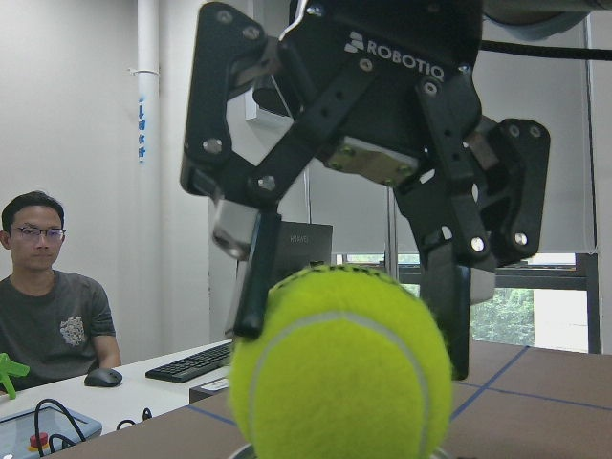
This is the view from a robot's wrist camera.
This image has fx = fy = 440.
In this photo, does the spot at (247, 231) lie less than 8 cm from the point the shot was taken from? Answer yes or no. No.
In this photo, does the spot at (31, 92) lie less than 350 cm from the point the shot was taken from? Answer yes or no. Yes.
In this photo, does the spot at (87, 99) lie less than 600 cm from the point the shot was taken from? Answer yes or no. Yes.
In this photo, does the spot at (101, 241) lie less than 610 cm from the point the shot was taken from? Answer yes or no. Yes.
